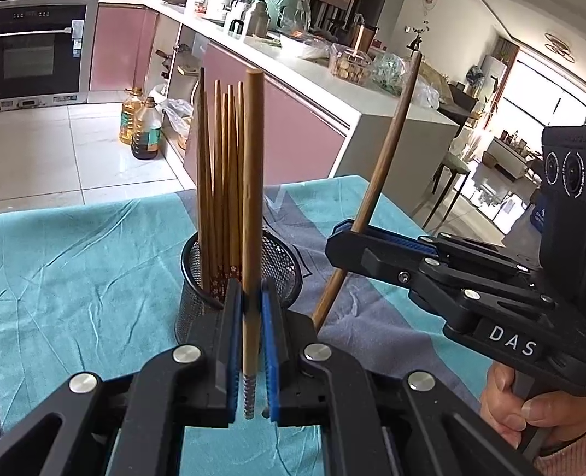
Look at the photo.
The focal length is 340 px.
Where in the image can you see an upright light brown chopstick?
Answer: (253, 188)
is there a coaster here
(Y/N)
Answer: N
